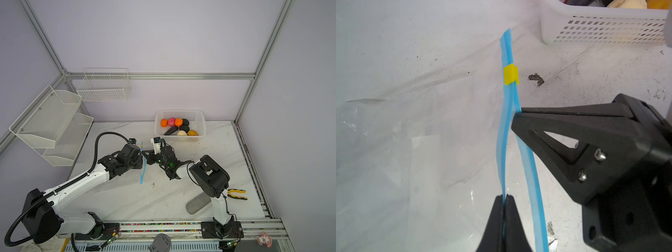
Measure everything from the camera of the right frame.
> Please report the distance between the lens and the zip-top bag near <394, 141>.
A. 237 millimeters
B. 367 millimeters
A
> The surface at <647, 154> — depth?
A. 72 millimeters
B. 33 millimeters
A
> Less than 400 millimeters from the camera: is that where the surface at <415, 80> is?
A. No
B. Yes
B
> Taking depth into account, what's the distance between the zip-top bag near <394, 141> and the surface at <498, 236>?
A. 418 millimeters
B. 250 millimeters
B
